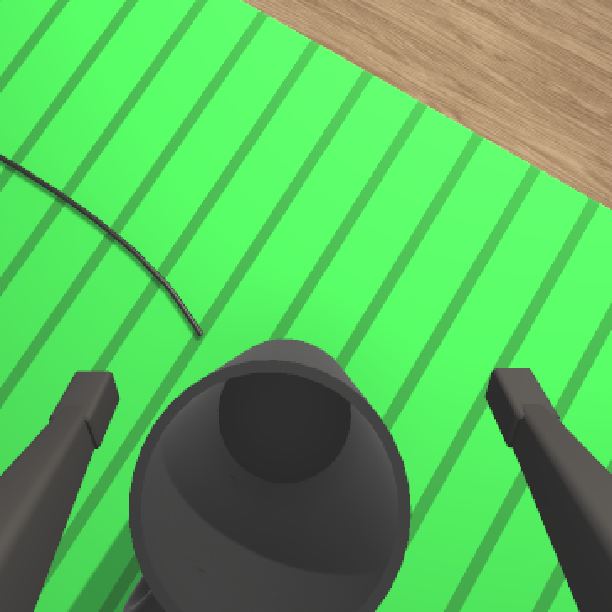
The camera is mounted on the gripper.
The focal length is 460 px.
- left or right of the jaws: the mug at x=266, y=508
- left
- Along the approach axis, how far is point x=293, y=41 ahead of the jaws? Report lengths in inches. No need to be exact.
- Around 7 in forward.
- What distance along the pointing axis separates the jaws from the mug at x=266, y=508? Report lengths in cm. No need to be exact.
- Estimated 2 cm.
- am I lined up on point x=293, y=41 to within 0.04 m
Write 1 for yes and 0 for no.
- 0
